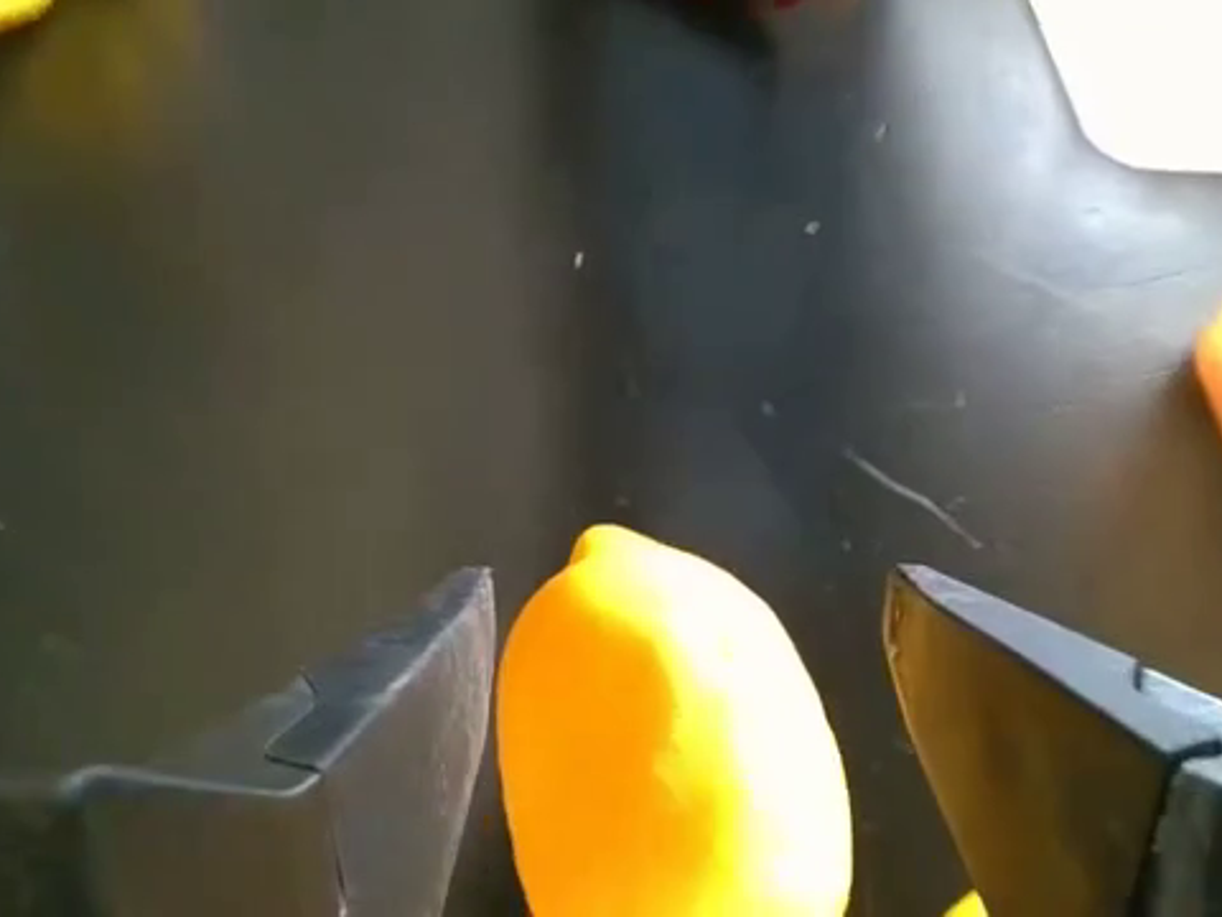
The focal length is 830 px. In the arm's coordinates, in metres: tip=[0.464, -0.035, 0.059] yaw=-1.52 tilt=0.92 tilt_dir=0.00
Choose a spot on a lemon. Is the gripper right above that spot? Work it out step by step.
Lemon: at (675, 742)
Spot straight below the gripper: (695, 630)
Gap right in the picture ≈ -0.004 m
Gap up in the picture ≈ -0.016 m
Picture right, in the arm's axes = (cos(yaw), sin(yaw)) = (cos(-1.52), sin(-1.52)) = (0.051, -0.999)
Picture up, in the arm's axes = (-sin(yaw), cos(yaw)) = (0.999, 0.051)
Move = gap right · picture right + gap up · picture up = -0.004 · (0.051, -0.999) + (-0.016) · (0.999, 0.051) = (-0.016, 0.003) m
Goal = tip + move = (0.464, -0.035) + (-0.016, 0.003) = (0.448, -0.032) m
Distance to move = √((-0.016)² + 0.003²) = 0.016 m
Lined up (within 0.02 m)? 0.016 < 0.02, so yes
